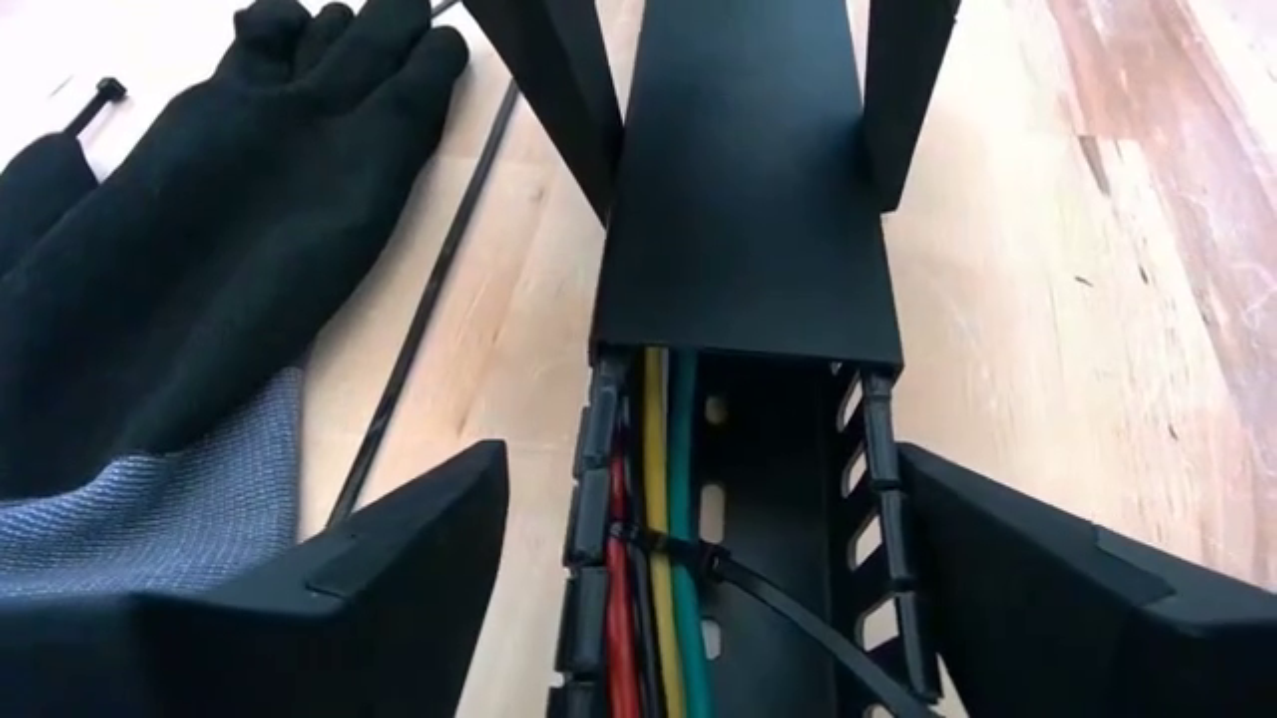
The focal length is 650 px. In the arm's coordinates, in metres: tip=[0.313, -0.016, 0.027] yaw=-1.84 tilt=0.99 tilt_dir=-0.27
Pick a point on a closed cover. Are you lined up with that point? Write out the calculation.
Closed cover: pixel (749, 220)
Spot straight below the gripper: (701, 492)
Gap right in the image ≈ 0.009 m
Gap up in the image ≈ 0.040 m
Image right, in the arm's axes = (cos(yaw), sin(yaw)) = (cos(-1.84), sin(-1.84)) = (-0.266, -0.964)
Image up, in the arm's axes = (-sin(yaw), cos(yaw)) = (0.964, -0.266)
Move = gap right × image right + gap up × image up = 0.009 × (-0.266, -0.964) + 0.040 × (0.964, -0.266) = (0.036, -0.019) m
New position = tip + move = (0.313, -0.016) + (0.036, -0.019) = (0.349, -0.035) m
Distance to move = √(0.036² + (-0.019)²) = 0.041 m
Lined up (within 0.02 m)? 0.041 ≥ 0.02, so no
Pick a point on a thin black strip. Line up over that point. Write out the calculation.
Thin black strip: pixel (689, 549)
Spot straight below the gripper: (701, 492)
Gap right in the image ≈ -0.003 m
Gap up in the image ≈ -0.009 m
Image right, in the arm's axes = (cos(yaw), sin(yaw)) = (cos(-1.84), sin(-1.84)) = (-0.266, -0.964)
Image up, in the arm's axes = (-sin(yaw), cos(yaw)) = (0.964, -0.266)
Move = gap right × image right + gap up × image up = -0.003 × (-0.266, -0.964) + (-0.009) × (0.964, -0.266) = (-0.008, 0.005) m
New position = tip + move = (0.313, -0.016) + (-0.008, 0.005) = (0.305, -0.011) m
Distance to move = √((-0.008)² + 0.005²) = 0.009 m
Lined up before moving (within 0.02 m)? 0.009 < 0.02, so yes
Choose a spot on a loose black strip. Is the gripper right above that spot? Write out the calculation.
Loose black strip: pixel (429, 300)
Spot straight below the gripper: (701, 492)
Gap right in the image ≈ -0.065 m
Gap up in the image ≈ 0.064 m
Image right, in the arm's axes = (cos(yaw), sin(yaw)) = (cos(-1.84), sin(-1.84)) = (-0.266, -0.964)
Image up, in the arm's axes = (-sin(yaw), cos(yaw)) = (0.964, -0.266)
Move = gap right × image right + gap up × image up = -0.065 × (-0.266, -0.964) + 0.064 × (0.964, -0.266) = (0.079, 0.046) m
New position = tip + move = (0.313, -0.016) + (0.079, 0.046) = (0.392, 0.030) m
Distance to move = √(0.079² + 0.046²) = 0.091 m
Lined up (within 0.02 m)? 0.091 ≥ 0.02, so no
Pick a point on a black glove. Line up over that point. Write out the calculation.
Black glove: pixel (180, 300)
Spot straight below the gripper: (701, 492)
Gap right in the image ≈ -0.122 m
Gap up in the image ≈ 0.056 m
Image right, in the arm's axes = (cos(yaw), sin(yaw)) = (cos(-1.84), sin(-1.84)) = (-0.266, -0.964)
Image up, in the arm's axes = (-sin(yaw), cos(yaw)) = (0.964, -0.266)
Move = gap right × image right + gap up × image up = -0.122 × (-0.266, -0.964) + 0.056 × (0.964, -0.266) = (0.086, 0.103) m
New position = tip + move = (0.313, -0.016) + (0.086, 0.103) = (0.399, 0.087) m
Distance to move = √(0.086² + 0.103²) = 0.134 m
Lined up before moving (within 0.02 m)? 0.134 ≥ 0.02, so no
